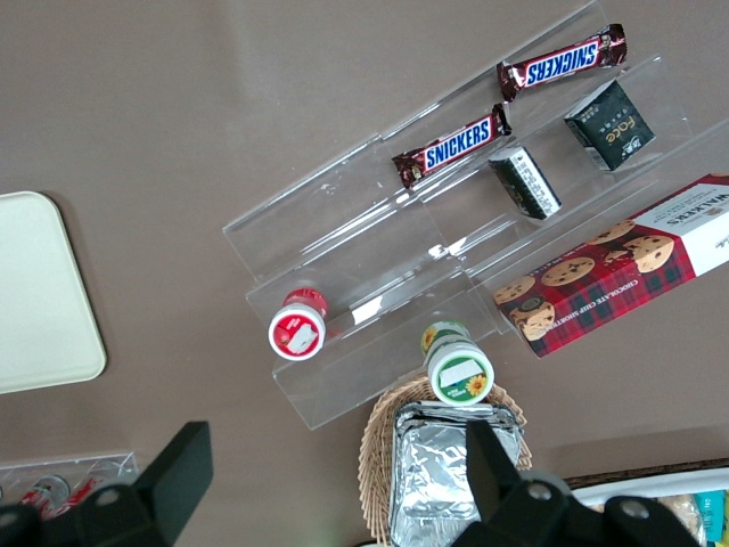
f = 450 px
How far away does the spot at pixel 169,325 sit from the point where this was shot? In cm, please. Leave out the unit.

59.3

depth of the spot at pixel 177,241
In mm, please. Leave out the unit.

565

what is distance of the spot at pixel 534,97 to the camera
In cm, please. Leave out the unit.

52.8

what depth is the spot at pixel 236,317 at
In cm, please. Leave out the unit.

59.1

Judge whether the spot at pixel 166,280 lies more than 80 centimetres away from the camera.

no

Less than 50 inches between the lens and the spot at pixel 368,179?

yes

